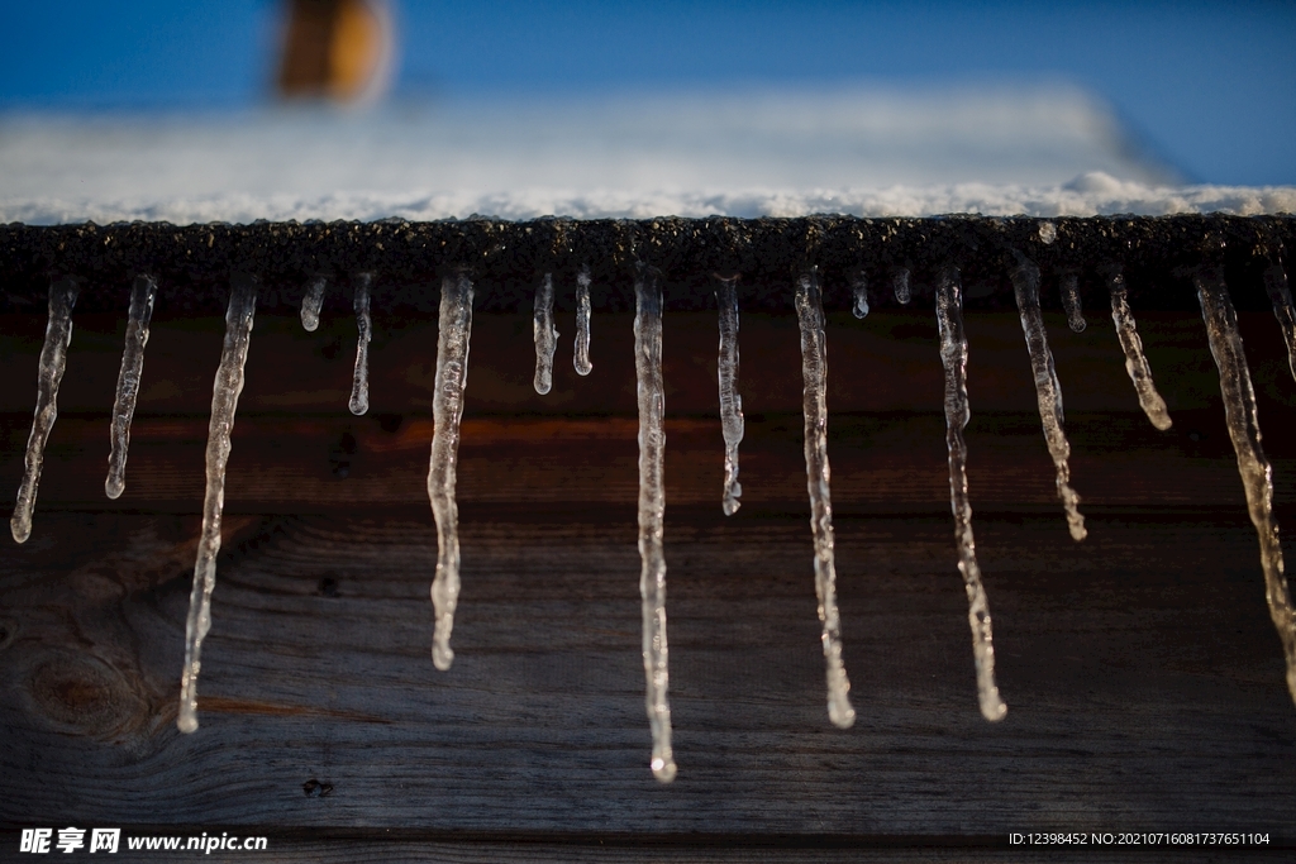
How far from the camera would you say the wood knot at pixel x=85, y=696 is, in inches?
11.6 in
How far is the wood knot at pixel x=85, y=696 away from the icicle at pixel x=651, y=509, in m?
0.228 m
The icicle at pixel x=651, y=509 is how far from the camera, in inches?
10.1 in
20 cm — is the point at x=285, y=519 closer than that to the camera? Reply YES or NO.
NO
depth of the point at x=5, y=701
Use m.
0.295 m
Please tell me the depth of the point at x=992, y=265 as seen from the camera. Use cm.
25.2 cm
